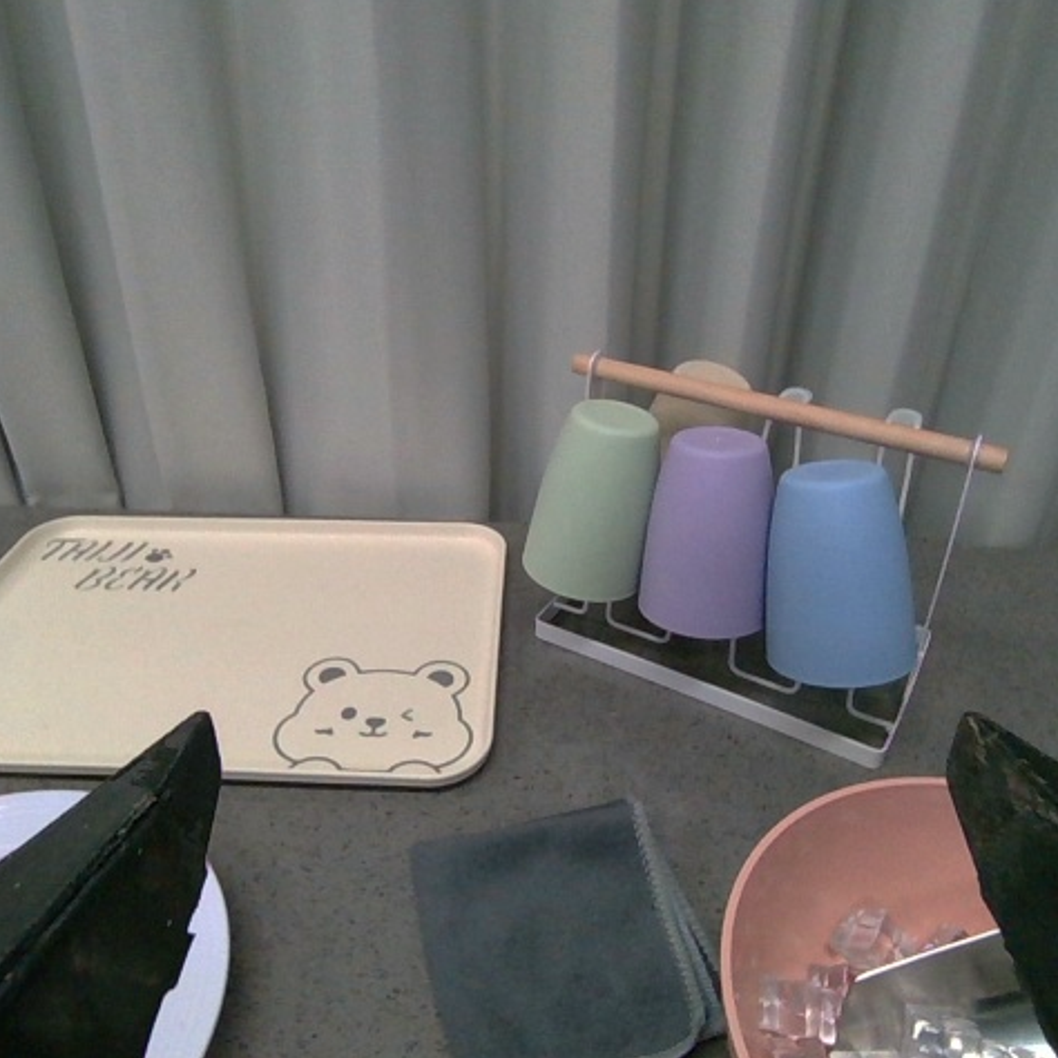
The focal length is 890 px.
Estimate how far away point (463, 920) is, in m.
0.409
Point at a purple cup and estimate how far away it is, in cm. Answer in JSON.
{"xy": [706, 536], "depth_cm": 48.5}
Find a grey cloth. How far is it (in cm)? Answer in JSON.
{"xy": [568, 949], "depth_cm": 39.4}
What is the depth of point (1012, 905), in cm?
8.9
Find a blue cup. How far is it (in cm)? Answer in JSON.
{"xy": [840, 630], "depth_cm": 45.4}
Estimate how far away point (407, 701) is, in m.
0.550
